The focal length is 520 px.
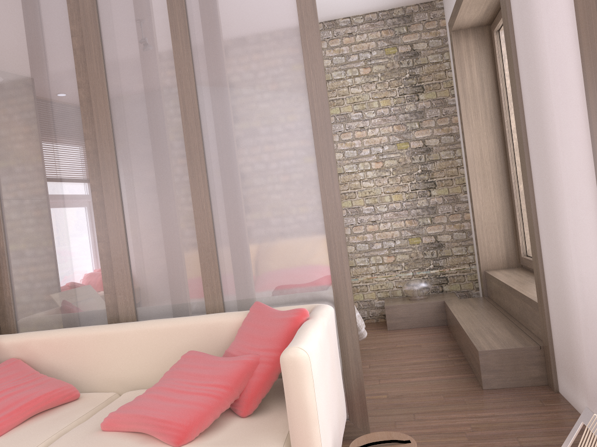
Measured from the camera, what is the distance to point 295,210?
8.93ft

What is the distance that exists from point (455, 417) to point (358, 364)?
646 mm

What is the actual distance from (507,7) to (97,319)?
2.98 meters

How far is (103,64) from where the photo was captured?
2.92 meters

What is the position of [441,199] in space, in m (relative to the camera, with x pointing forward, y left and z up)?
(5.34, -1.47, 0.24)

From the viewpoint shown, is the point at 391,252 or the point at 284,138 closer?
the point at 284,138

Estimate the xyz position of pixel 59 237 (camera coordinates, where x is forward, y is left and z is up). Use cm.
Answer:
(305, 141, -8)

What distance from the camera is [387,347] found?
173 inches

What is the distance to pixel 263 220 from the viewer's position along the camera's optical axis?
2.75 m

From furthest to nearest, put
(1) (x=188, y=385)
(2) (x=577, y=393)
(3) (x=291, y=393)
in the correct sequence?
(2) (x=577, y=393), (1) (x=188, y=385), (3) (x=291, y=393)

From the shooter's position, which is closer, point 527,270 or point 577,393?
point 577,393

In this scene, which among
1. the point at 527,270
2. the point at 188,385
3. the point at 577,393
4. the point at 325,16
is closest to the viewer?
the point at 188,385

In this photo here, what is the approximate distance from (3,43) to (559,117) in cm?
311

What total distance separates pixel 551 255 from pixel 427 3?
351cm

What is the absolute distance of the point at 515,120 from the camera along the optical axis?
3.08m

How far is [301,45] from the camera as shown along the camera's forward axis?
269cm

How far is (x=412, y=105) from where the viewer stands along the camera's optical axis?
17.6ft

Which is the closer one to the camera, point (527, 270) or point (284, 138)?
point (284, 138)

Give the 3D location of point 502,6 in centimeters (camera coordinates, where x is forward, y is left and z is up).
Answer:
(304, -120, 128)

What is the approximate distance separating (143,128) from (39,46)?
0.84m

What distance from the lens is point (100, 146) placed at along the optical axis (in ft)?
9.62

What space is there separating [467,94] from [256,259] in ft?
10.2

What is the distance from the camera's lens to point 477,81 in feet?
15.9
